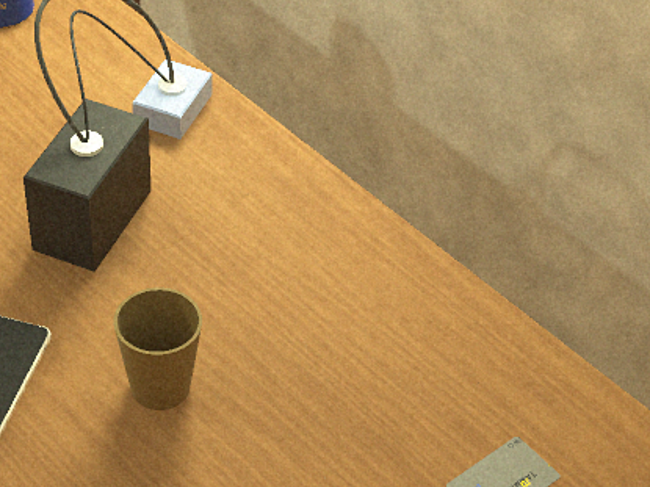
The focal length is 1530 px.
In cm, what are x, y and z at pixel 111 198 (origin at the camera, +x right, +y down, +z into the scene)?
(-19.7, -4.2, 140.9)

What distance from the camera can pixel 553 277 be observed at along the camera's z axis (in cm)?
181.0

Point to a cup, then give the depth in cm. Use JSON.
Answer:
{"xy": [158, 331], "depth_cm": 132.7}

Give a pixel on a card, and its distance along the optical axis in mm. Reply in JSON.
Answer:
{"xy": [503, 481], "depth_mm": 1290}

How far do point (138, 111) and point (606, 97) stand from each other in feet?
1.591

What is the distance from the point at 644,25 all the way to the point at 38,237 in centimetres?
62.3

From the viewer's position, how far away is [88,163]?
54.53 inches

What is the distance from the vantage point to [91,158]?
4.559 feet

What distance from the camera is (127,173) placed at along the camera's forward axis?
1.427m

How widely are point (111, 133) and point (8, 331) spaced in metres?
0.207

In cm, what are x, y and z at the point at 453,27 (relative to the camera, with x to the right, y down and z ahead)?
(14.4, -24.3, 172.8)

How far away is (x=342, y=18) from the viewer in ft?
6.160

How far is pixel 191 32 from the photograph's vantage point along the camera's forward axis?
2.161 metres

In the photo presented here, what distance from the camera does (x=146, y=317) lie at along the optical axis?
1.313m

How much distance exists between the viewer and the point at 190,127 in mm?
1573
